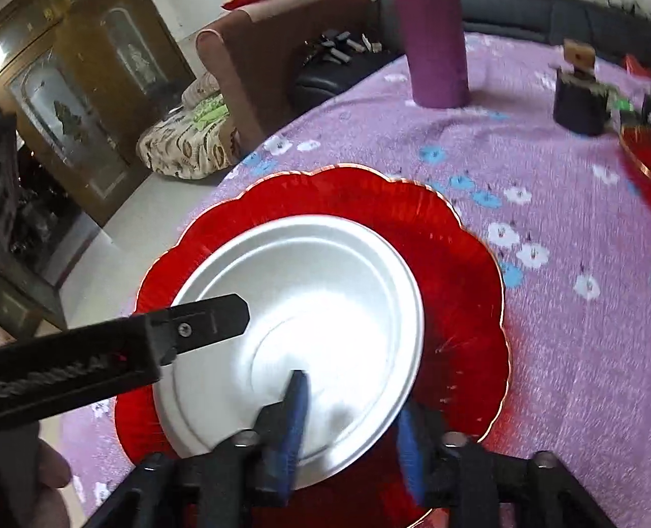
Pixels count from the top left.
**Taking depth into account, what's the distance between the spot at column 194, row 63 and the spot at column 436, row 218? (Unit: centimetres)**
330cm.

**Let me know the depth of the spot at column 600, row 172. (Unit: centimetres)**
17cm.

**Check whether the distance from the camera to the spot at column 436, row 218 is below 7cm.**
No.

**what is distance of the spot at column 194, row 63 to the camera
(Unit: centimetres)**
241cm.

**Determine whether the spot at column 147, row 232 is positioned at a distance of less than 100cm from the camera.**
No.

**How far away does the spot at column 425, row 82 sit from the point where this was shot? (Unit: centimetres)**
27cm.

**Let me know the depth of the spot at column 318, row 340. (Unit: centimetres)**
15cm.

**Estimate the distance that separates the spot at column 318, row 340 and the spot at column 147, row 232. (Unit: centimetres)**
209cm.

